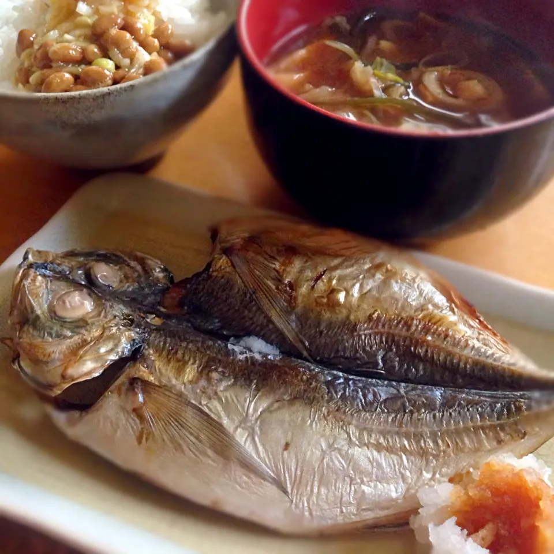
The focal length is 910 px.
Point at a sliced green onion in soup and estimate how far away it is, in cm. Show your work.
Position in the image: (343, 48)
Edges: (324, 40), (359, 57)
Apparent size = sqrt((359 - 324)^2 + (57 - 40)^2) = 39 px
Physical size ≈ 1.4 cm
Depth = focal length * physical size / apparent size = 910 * 1.4 / 39 = 32.7 cm
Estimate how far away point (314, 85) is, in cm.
31.7
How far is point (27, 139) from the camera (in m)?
0.299
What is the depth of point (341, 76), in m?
0.319
